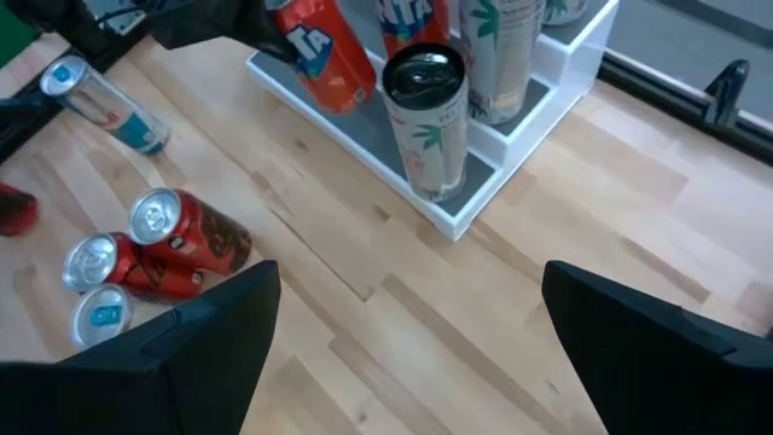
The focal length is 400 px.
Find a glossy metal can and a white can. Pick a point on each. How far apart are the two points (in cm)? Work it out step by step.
Glossy metal can: pixel (109, 259), depth ≈ 34.3 cm
White can: pixel (425, 77), depth ≈ 25.5 cm
Offset across the image ≈ 29.7 cm
Depth offset = 34.3 - 25.5 = 8.8 cm
Distance = √(offset across the image² + depth offset²) = √(29.7² + 8.8²) = 31.0 cm
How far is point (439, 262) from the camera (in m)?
0.407
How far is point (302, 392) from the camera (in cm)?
39.0
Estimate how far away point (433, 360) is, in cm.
37.6
